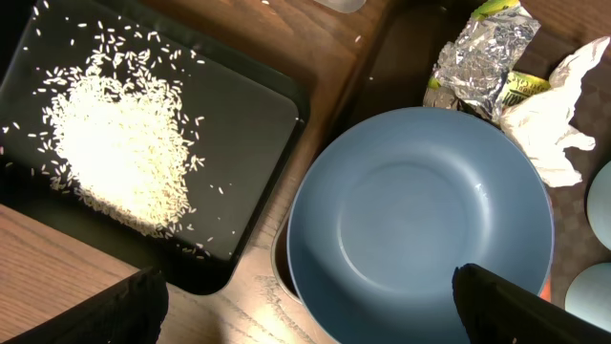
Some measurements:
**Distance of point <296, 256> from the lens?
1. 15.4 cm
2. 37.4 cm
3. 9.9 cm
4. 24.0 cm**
4

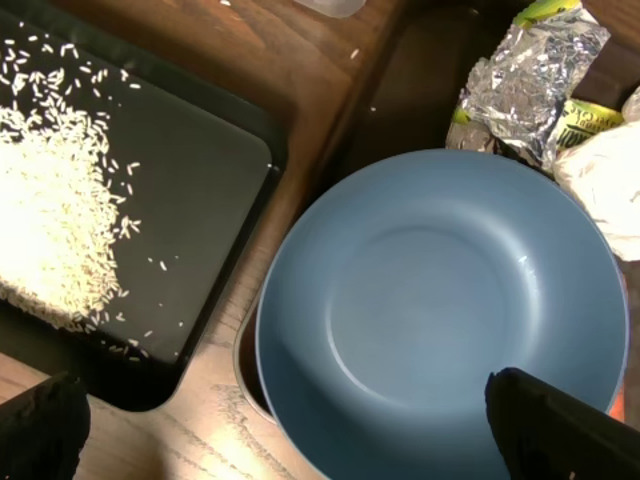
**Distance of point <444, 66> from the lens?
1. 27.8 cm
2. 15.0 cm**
1

